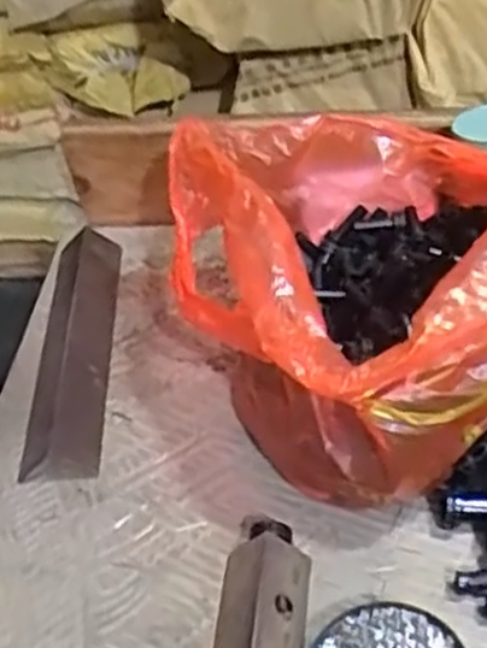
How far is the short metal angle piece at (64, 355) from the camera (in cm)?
63.7
